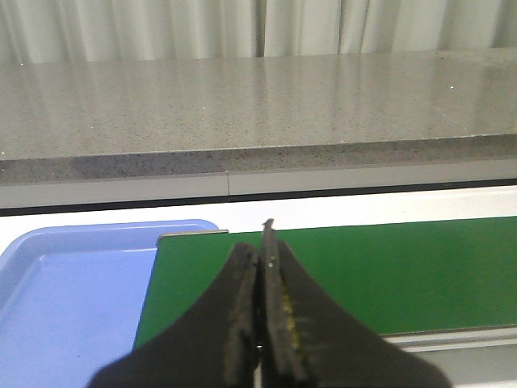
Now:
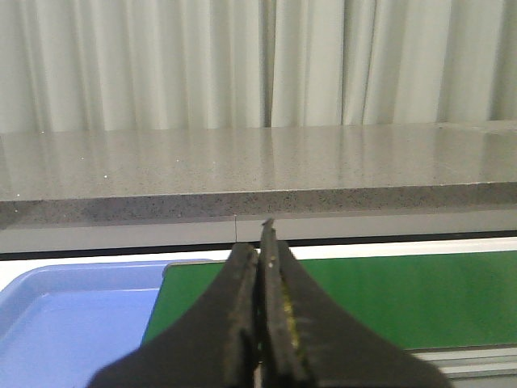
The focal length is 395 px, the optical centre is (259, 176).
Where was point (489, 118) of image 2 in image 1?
[492, 44]
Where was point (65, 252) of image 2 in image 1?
[59, 208]
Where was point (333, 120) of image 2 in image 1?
[330, 47]
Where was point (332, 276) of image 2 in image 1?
[321, 248]
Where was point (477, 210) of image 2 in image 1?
[470, 162]
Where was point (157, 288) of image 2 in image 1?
[152, 249]
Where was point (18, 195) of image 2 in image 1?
[3, 152]
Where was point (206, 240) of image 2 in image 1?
[198, 194]
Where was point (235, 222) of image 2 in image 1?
[227, 177]
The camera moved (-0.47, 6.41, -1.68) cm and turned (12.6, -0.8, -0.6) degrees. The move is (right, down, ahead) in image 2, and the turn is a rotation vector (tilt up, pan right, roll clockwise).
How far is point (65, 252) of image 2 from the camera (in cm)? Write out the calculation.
In image 1: (59, 208)
Lens distortion: small
With the camera's turn undone = (59, 208) rotated by (-12.6, 0.8, 0.6) degrees = (57, 296)
Shift in y = 296 - 252 = 44 px
Pixels from centre = 296 - 176 = 120 px
Depth = (focal length × move down - pixels from centre × move ahead) / shift = (395 × 6.41 - 120 × (-1.68)) / 44 = (2531.95 - (-201.6)) / 44 = 2733.55 / 44 = 62.1 cm
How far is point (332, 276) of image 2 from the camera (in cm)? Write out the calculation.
In image 1: (321, 248)
Lens distortion: small
With the camera's turn undone = (321, 248) rotated by (-12.6, 0.8, 0.6) degrees = (330, 344)
Shift in y = 344 - 276 = 68 px
Pixels from centre = 344 - 176 = 168 px
Depth = (focal length × move down - pixels from centre × move ahead) / shift = (395 × 6.41 - 168 × (-1.68)) / 68 = (2531.95 - (-282.24)) / 68 = 2814.19 / 68 = 41.4 cm
